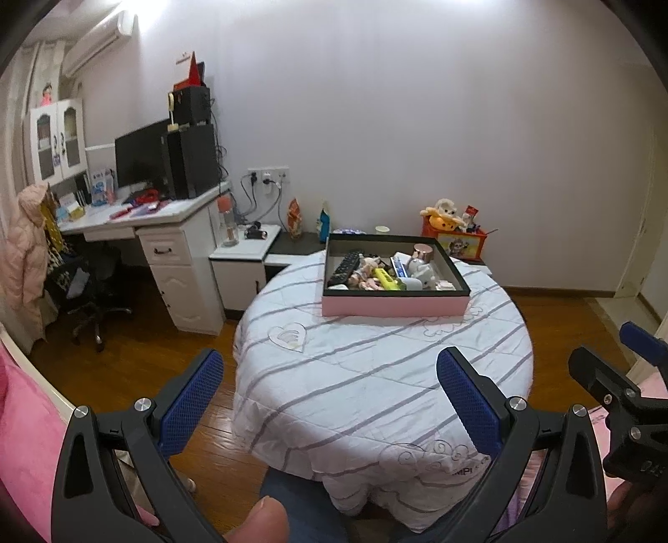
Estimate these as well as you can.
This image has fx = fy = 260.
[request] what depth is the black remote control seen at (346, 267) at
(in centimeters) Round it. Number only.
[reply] 56
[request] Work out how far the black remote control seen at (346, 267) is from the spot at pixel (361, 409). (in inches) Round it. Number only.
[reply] 12
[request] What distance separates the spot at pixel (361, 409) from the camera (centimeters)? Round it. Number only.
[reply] 31
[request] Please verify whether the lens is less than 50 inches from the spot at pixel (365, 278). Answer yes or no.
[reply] Yes.
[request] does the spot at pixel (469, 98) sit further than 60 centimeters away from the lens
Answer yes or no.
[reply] Yes.
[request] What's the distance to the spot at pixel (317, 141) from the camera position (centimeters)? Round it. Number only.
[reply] 124
